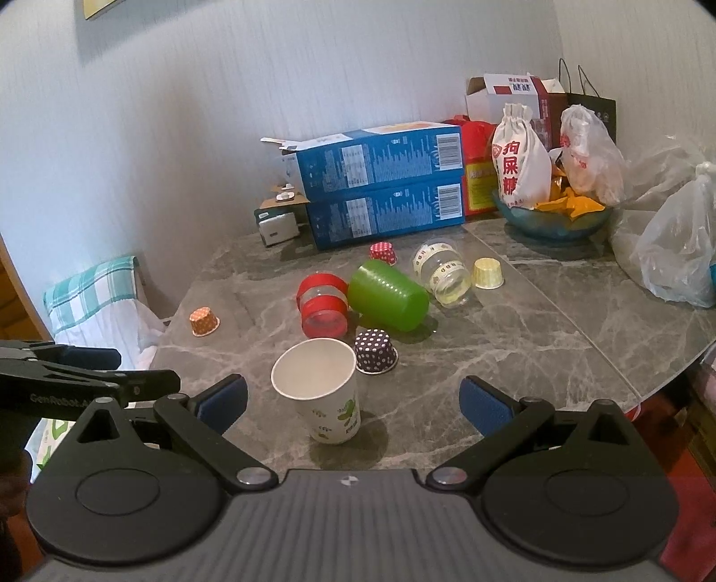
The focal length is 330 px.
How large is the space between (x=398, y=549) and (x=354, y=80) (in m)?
0.885

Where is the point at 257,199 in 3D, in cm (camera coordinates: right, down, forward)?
(-24.8, -25.8, 82.7)

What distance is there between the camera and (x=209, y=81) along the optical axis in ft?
2.149

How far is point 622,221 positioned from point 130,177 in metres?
1.125

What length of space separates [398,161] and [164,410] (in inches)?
22.99

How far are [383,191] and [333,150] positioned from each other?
122mm

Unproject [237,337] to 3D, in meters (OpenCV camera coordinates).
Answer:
(-0.164, 0.057, 0.457)

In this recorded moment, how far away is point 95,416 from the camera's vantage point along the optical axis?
0.066 meters

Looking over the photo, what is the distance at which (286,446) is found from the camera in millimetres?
288

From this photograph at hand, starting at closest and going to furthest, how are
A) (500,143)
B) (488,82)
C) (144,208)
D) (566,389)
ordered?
(566,389) → (500,143) → (488,82) → (144,208)

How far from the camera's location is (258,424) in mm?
316

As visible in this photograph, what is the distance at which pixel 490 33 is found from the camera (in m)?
0.651

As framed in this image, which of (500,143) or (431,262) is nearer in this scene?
(431,262)

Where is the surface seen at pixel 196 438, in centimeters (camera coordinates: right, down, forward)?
(-3.6, 3.3, 6.7)

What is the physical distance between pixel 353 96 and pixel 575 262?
63.8 cm

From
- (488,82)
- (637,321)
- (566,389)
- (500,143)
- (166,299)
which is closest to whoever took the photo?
(566,389)

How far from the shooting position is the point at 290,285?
558mm

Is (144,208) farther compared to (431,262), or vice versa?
(144,208)

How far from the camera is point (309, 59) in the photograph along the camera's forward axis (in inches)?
26.26

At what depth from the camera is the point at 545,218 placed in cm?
45.3

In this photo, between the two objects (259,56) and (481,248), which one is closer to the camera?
(481,248)

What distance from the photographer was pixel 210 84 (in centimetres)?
66.0

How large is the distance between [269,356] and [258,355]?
16mm
